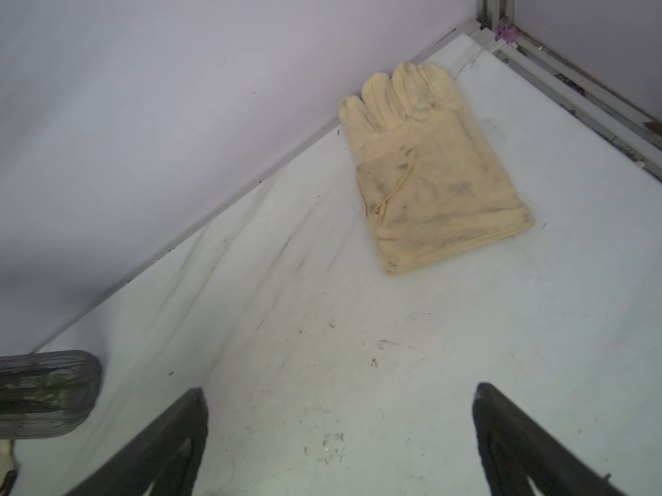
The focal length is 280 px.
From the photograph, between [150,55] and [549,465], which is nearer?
[549,465]

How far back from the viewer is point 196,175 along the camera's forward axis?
1.331ft

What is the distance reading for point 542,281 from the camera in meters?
0.21

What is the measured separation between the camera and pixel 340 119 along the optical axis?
0.36m

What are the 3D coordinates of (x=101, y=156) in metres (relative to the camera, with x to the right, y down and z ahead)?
(-0.281, -0.104, 0.345)

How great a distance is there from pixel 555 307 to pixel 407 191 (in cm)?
15.5

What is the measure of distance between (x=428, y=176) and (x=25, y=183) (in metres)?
0.47

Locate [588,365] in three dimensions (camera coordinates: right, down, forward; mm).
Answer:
(176, 75, 188)

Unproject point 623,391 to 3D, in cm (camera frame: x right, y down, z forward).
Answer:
(18.8, 8.6, 17.6)

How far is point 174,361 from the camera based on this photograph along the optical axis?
1.207 ft

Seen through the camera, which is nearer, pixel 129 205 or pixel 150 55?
pixel 150 55

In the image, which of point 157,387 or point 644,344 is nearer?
point 644,344

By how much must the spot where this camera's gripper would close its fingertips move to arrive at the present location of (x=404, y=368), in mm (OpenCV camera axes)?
(61, 48, 144)

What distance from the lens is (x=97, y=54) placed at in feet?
0.89

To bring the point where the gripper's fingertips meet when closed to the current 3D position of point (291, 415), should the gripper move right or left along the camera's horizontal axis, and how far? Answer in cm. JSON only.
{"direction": "left", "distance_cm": 4.0}

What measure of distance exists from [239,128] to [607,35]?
1.332ft

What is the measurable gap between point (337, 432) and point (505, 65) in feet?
1.25

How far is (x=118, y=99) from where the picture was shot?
0.30 m

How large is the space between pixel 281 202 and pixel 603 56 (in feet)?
1.24

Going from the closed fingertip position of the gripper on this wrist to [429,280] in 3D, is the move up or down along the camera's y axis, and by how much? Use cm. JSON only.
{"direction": "up", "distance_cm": 2.1}

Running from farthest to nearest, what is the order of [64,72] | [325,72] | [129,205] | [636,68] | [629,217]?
[129,205] > [325,72] > [64,72] > [636,68] > [629,217]

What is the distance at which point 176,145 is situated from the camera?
363 mm

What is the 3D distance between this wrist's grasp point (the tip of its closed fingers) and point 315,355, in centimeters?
19.3

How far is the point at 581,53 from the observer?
289mm

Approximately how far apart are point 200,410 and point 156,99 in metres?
0.34

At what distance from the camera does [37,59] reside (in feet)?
0.85

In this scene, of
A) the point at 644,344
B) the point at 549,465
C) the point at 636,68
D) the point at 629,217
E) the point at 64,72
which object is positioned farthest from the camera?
the point at 64,72
